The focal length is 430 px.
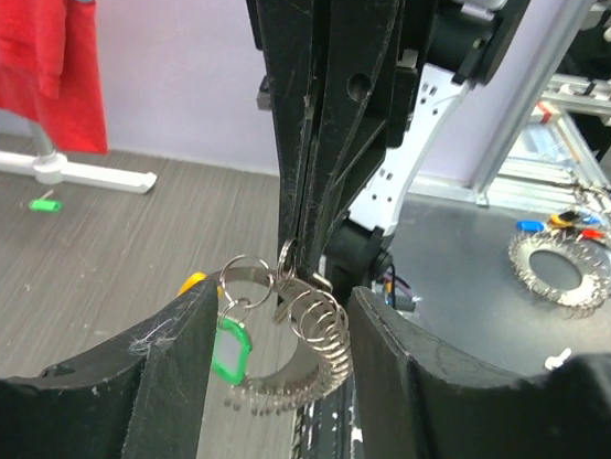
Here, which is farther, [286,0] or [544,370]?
[544,370]

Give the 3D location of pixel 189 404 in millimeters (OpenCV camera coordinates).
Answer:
(-29, 43, 104)

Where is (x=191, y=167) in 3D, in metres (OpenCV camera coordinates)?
(-0.214, -0.116, 0.804)

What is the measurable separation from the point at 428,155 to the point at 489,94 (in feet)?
0.477

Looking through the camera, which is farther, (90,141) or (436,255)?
(436,255)

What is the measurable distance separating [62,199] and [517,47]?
768 millimetres

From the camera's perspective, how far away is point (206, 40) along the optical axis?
27.88 inches

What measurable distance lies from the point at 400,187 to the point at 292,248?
1.164ft

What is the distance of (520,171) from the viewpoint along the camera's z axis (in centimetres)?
92.3

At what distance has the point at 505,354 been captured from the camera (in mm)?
603

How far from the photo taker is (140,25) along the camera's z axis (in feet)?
2.290

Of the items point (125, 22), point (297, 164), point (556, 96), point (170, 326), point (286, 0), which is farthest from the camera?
point (556, 96)

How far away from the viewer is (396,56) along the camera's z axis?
0.171m

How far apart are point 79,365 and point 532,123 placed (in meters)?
1.194

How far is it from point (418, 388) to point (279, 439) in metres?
0.473

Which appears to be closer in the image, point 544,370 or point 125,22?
point 544,370

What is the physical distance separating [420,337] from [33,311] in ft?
1.990

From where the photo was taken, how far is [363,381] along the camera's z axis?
11.5 centimetres

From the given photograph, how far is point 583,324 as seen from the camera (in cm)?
65.7

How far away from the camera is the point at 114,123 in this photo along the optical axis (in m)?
0.826

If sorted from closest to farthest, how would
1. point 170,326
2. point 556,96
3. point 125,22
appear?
point 170,326 < point 125,22 < point 556,96

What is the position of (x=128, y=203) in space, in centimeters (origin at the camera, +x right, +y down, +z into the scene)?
(-29.8, -4.4, 71.6)

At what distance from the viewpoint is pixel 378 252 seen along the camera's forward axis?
0.536 m
